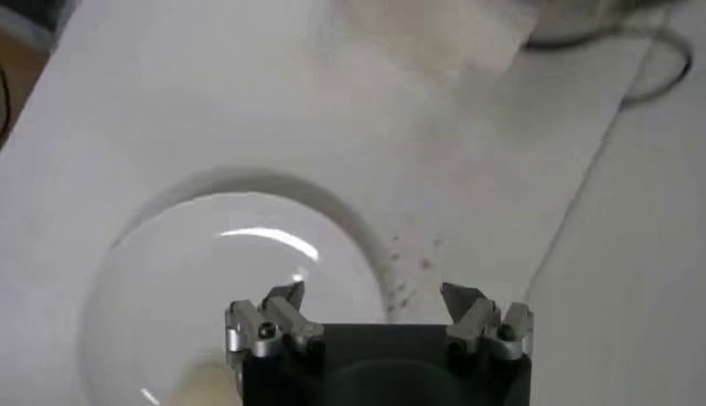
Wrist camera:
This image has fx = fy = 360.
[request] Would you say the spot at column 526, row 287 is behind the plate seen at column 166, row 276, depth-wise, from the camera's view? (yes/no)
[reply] Yes.
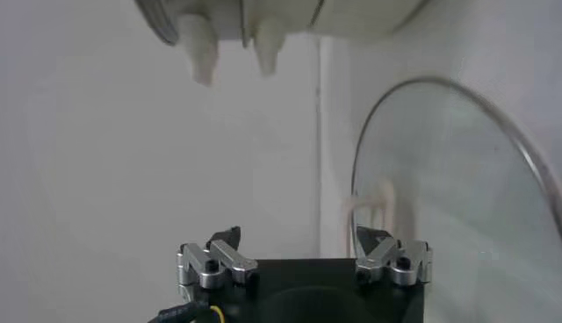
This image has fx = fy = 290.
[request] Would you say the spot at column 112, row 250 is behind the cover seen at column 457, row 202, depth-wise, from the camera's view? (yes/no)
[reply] Yes.
